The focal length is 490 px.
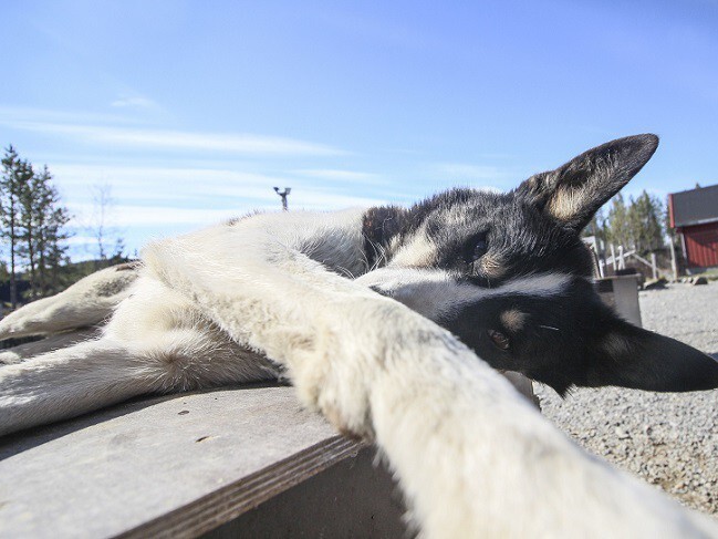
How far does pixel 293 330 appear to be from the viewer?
54.3 inches

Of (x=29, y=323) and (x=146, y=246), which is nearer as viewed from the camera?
(x=146, y=246)

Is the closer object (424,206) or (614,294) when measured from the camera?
(424,206)

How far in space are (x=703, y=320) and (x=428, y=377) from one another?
14808 millimetres

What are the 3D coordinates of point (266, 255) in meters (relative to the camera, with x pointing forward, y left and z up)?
(1.88, 0.35, 0.05)

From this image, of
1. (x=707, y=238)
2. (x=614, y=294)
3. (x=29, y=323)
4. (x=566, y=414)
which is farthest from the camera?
(x=707, y=238)

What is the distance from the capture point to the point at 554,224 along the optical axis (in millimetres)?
2811

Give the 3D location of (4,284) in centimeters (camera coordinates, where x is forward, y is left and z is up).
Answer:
(3591, 2546, -112)

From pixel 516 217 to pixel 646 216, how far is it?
5468cm

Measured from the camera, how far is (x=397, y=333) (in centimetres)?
113

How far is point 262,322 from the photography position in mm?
1528

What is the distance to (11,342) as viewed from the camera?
414 inches

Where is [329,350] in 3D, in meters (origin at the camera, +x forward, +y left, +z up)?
(1.20, 0.07, -0.20)

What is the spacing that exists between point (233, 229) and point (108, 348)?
0.79 metres

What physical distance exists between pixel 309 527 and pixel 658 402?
6.38 meters

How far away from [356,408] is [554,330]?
174 cm

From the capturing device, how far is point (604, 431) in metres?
5.47

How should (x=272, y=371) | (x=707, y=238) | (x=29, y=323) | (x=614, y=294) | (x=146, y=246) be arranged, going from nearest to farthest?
(x=272, y=371) → (x=146, y=246) → (x=29, y=323) → (x=614, y=294) → (x=707, y=238)

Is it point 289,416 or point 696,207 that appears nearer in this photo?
point 289,416

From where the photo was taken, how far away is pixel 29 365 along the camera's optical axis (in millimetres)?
2057

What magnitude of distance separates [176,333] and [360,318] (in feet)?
4.83

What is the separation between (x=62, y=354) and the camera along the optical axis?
219 cm

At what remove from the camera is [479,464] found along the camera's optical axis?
800mm
